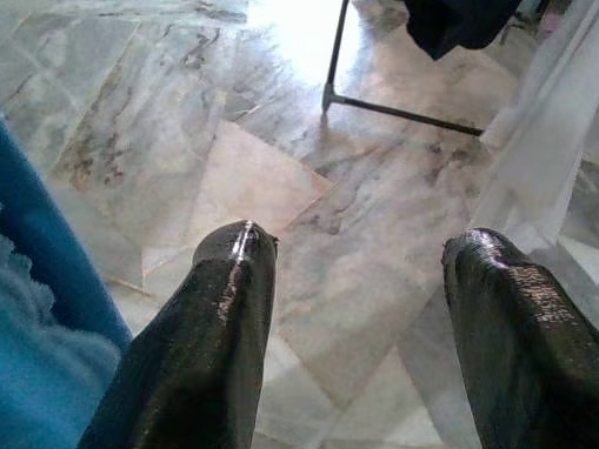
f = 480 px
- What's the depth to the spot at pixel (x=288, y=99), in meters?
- Estimated at 1.20 m.
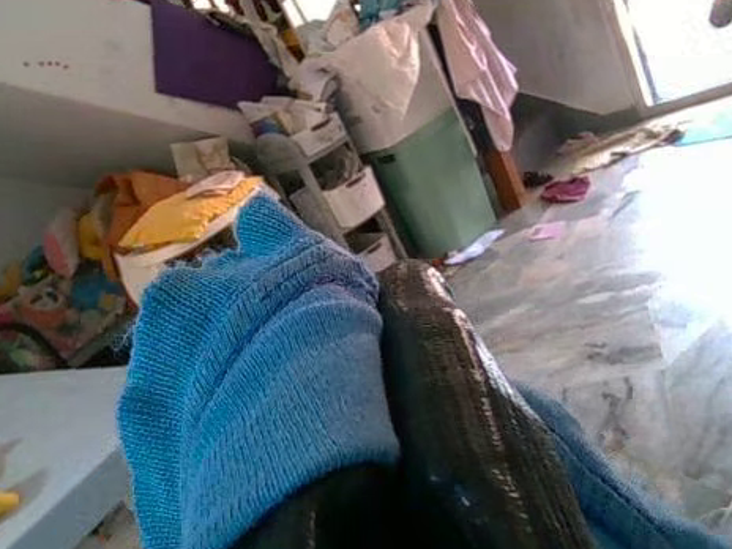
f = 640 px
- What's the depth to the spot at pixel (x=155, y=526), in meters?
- Estimated at 0.07 m.
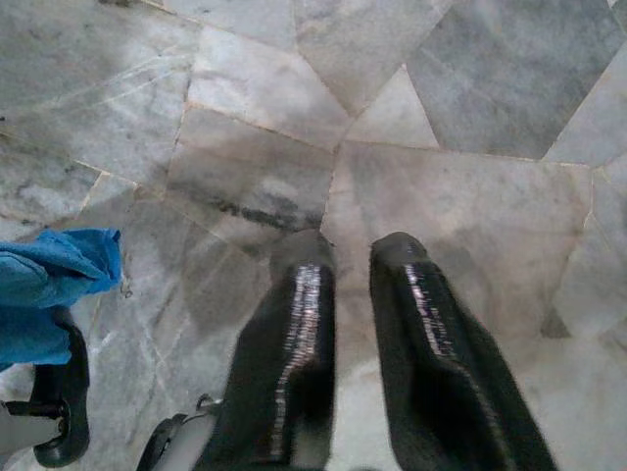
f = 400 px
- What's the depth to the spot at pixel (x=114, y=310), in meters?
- Estimated at 0.61 m.
